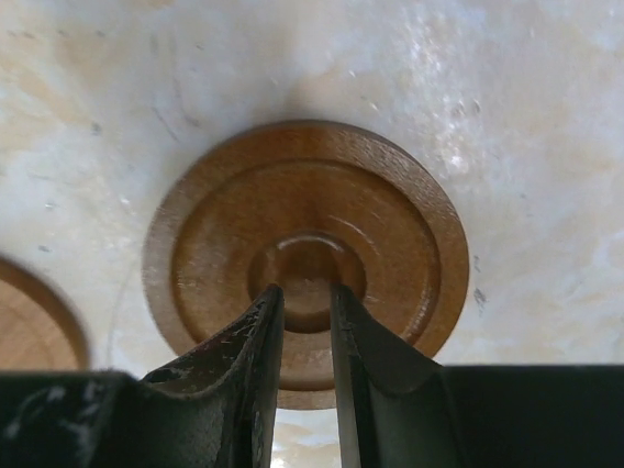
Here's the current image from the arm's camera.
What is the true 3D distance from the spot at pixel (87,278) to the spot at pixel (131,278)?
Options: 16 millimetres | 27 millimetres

16 millimetres

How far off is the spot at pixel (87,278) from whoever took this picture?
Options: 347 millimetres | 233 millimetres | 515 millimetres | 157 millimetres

157 millimetres

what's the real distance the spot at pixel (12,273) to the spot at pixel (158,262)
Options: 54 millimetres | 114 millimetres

54 millimetres

